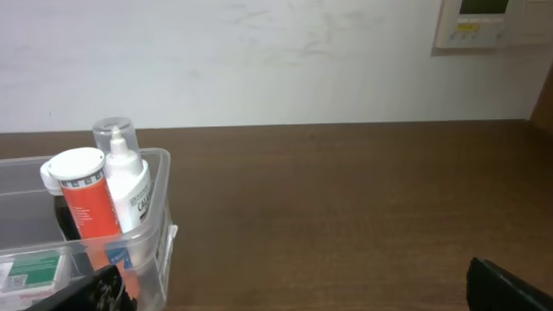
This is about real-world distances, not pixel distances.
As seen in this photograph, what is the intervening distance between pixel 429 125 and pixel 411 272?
0.400 m

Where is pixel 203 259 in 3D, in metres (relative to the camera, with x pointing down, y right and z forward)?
(0.104, -0.073, 0.328)

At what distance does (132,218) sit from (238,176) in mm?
206

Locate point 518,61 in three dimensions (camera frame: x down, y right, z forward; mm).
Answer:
(-177, 457, 614)

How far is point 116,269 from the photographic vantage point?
0.087 meters

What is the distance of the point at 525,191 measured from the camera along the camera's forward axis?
43.6 centimetres

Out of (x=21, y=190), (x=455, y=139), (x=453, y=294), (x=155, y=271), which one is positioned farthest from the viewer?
(x=455, y=139)

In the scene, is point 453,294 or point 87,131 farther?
point 87,131

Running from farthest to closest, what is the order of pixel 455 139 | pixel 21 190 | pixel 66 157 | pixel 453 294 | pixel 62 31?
1. pixel 455 139
2. pixel 62 31
3. pixel 21 190
4. pixel 453 294
5. pixel 66 157

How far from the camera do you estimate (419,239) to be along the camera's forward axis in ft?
1.163

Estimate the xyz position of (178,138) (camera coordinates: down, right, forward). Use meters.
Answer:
(-0.030, -0.171, 0.581)

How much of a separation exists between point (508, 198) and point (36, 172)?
540mm

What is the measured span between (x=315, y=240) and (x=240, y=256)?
0.082m

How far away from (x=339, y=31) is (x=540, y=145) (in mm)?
403

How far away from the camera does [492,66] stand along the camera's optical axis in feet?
2.016

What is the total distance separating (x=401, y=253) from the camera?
0.336m

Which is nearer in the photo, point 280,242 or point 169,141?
point 280,242

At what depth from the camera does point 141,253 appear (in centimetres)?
23.7

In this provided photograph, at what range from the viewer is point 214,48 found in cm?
56.4

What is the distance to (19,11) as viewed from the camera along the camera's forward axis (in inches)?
20.39

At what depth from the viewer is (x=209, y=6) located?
53.3cm

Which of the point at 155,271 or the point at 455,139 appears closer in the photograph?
the point at 155,271

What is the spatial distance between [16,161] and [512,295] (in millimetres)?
374
